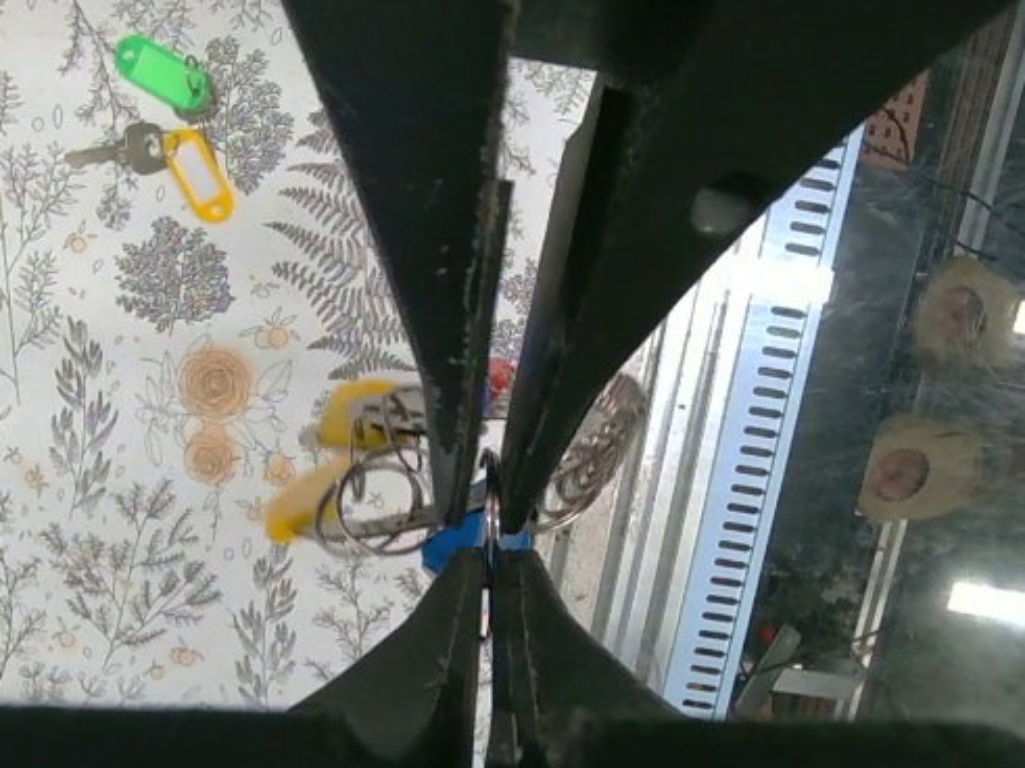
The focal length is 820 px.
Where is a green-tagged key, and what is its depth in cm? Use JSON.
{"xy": [161, 72], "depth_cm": 40.4}
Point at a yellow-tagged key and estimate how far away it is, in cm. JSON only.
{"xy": [191, 159], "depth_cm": 41.6}
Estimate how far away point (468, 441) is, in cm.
12.3
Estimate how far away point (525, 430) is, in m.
0.122
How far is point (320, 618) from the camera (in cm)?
46.4
